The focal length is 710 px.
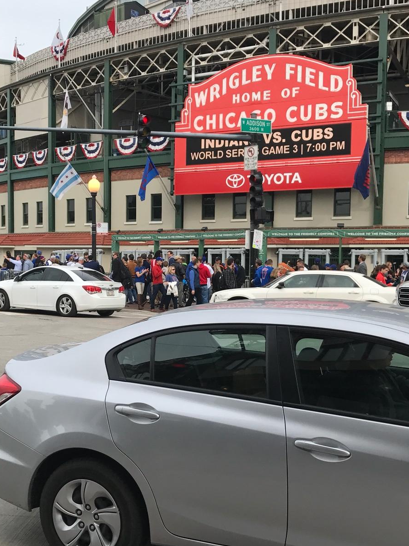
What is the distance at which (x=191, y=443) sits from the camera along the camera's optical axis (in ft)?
12.1

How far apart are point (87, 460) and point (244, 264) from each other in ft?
82.8

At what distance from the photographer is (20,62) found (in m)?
46.6

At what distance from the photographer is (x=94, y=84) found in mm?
40673

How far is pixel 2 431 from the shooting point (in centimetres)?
418

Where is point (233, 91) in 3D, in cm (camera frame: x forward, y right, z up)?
(3357, 131, 836)

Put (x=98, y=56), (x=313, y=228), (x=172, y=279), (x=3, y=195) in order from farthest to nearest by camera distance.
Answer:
(x=3, y=195) → (x=98, y=56) → (x=313, y=228) → (x=172, y=279)

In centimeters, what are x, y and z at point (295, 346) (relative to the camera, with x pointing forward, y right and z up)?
(373, 47, -38)

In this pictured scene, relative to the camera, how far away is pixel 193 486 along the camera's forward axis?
3.69 metres

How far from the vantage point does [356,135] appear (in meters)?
31.4

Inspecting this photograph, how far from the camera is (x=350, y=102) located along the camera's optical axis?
31.6m

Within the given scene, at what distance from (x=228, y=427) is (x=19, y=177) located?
145ft

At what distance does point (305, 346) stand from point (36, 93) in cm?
4418

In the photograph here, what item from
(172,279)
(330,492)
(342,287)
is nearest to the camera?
(330,492)

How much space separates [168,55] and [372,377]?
121 ft

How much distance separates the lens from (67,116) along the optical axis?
1600 inches

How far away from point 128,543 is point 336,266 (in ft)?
79.5

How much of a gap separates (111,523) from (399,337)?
183 cm

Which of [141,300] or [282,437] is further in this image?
[141,300]

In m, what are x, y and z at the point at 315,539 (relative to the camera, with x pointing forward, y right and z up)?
(3.50, 0.55, -1.31)

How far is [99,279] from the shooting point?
1988cm

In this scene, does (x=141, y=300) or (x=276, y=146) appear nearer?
(x=141, y=300)

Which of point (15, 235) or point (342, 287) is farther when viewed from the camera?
point (15, 235)
